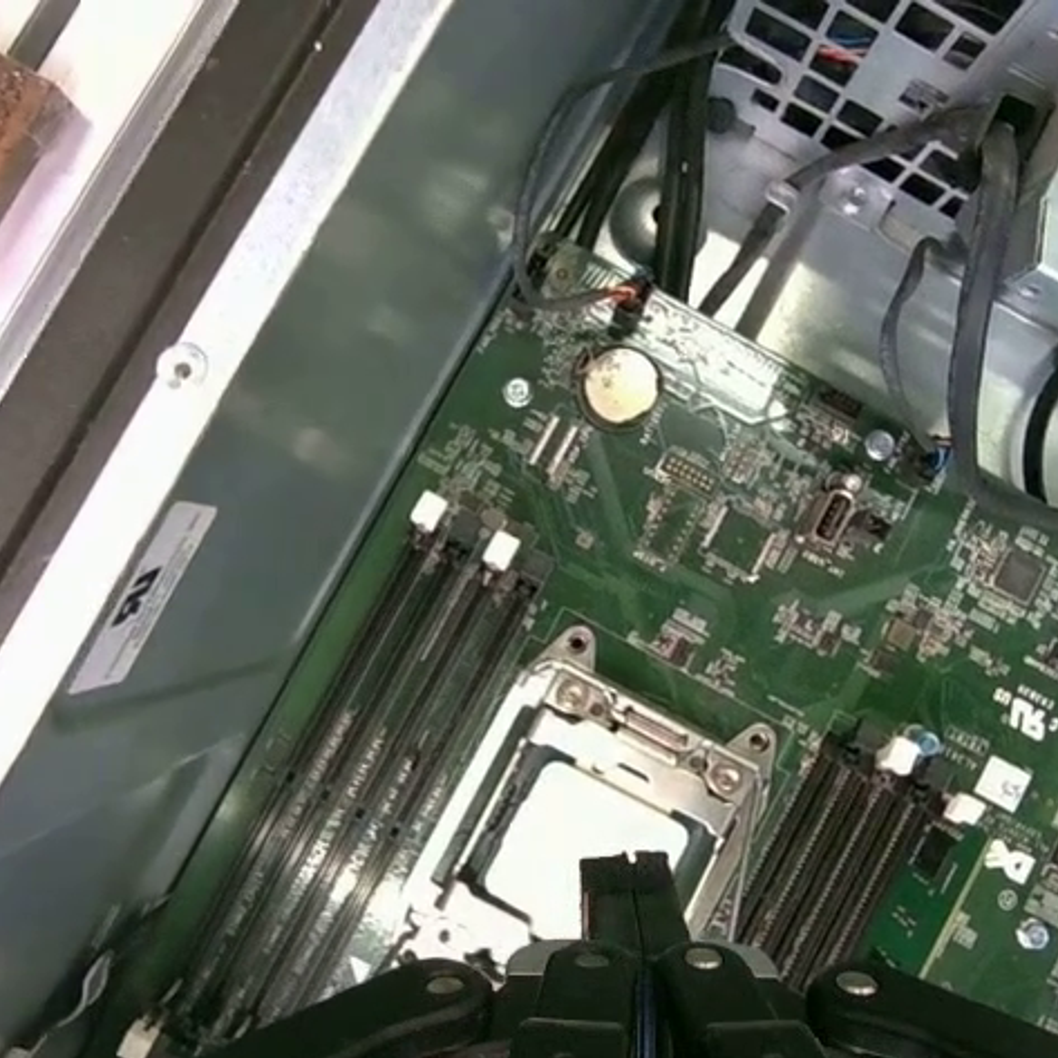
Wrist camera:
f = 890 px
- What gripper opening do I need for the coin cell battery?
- 2.1 cm
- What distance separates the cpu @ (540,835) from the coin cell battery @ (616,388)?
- 11.8 cm
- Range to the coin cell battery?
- 23.6 cm
